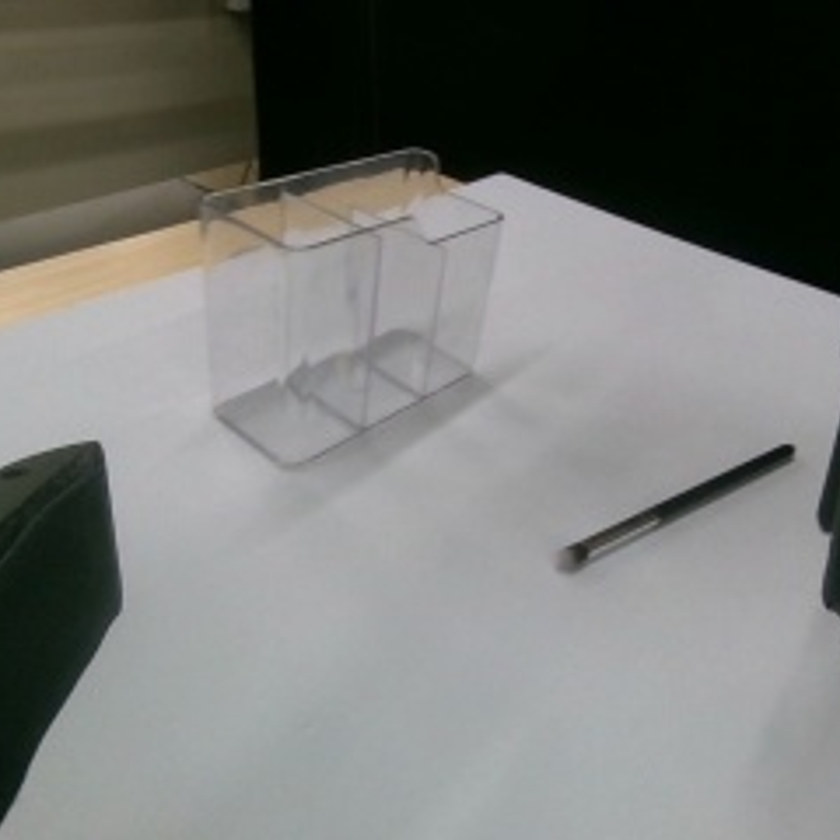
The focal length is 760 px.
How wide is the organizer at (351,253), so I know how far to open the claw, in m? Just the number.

0.134

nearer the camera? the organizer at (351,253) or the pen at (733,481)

organizer

